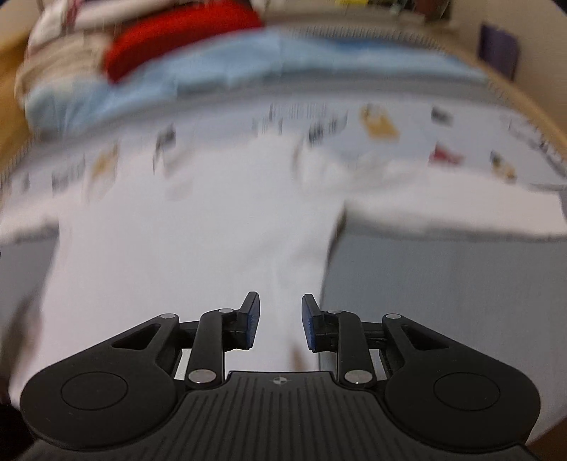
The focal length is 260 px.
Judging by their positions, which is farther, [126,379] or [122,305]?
[122,305]

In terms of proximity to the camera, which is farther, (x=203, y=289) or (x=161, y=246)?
(x=161, y=246)

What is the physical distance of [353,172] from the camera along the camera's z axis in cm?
39.4

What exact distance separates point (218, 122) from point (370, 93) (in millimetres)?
369

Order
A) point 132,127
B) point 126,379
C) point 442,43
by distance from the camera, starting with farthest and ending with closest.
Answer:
point 442,43
point 132,127
point 126,379

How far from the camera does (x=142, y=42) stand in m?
0.600

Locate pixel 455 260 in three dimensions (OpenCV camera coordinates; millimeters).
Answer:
(221, 29, 284)

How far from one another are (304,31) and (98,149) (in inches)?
42.23

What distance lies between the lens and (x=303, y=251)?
321 millimetres

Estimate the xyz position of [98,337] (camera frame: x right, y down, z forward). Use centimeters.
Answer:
(-24.3, 13.3, 27.4)

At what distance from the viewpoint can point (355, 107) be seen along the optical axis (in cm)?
51.6

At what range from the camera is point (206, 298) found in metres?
0.297

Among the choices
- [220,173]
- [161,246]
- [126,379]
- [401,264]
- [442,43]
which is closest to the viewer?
[126,379]

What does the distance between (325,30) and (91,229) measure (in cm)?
129.2

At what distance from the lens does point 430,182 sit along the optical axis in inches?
14.43

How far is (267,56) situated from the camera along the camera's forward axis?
62.6cm

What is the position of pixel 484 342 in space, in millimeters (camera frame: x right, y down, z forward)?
(231, 119, 218)

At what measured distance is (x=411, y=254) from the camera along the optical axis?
0.300 meters

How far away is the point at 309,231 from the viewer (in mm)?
336

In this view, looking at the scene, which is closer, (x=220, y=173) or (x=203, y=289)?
(x=203, y=289)

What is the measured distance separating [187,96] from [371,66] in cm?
55.1

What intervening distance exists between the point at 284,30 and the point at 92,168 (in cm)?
108.6

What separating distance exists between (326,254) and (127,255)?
11.10 inches
